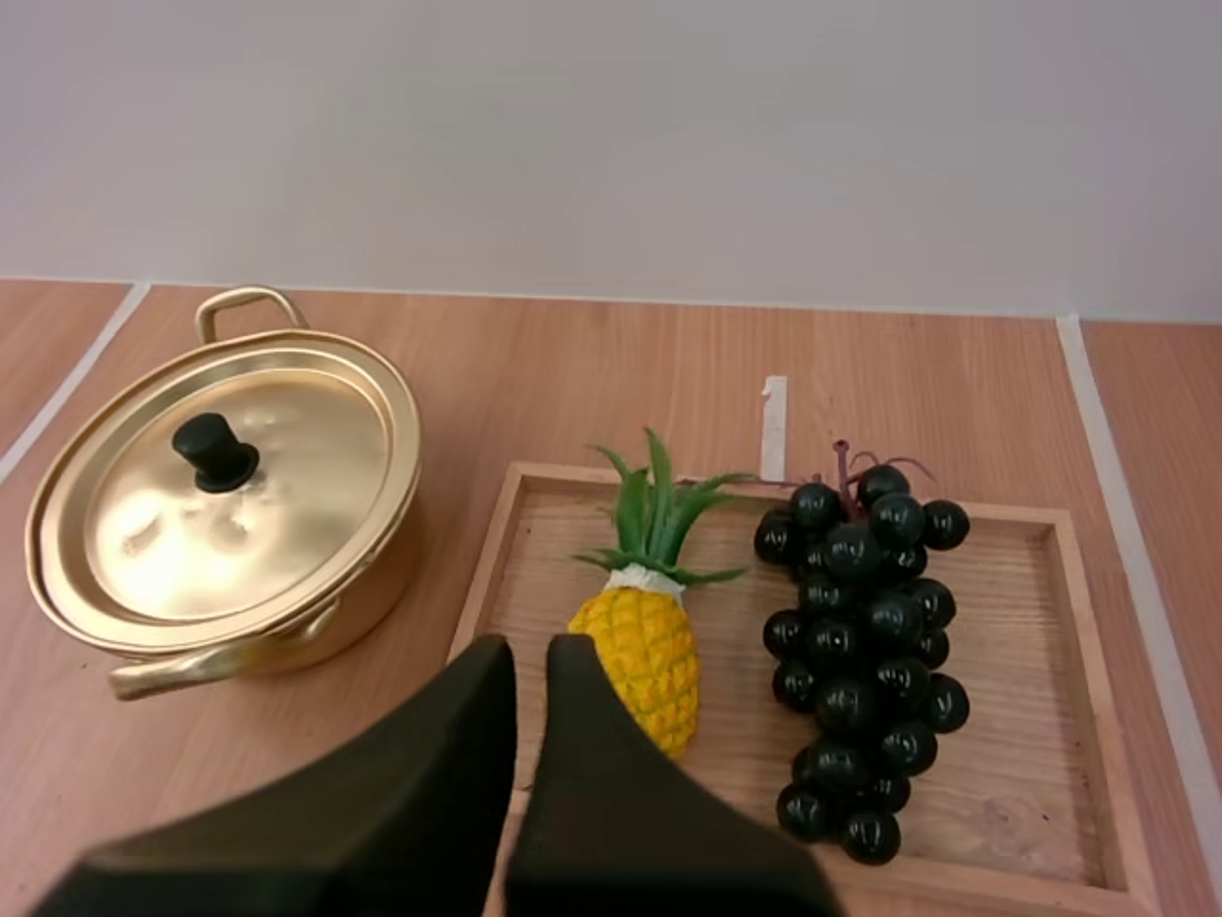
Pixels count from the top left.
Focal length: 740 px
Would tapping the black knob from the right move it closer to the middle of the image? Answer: no
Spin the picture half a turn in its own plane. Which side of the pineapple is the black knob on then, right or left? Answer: right
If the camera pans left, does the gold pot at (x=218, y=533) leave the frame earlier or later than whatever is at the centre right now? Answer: later
